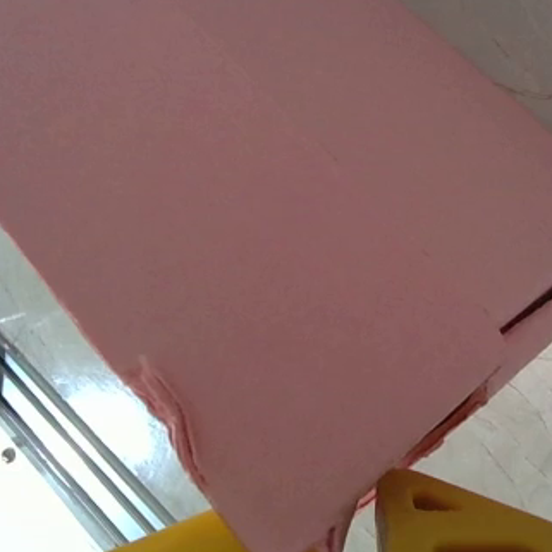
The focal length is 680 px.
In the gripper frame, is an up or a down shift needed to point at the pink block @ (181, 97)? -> up
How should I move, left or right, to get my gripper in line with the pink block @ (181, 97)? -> left
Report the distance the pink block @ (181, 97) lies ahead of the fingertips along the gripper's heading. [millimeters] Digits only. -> 30
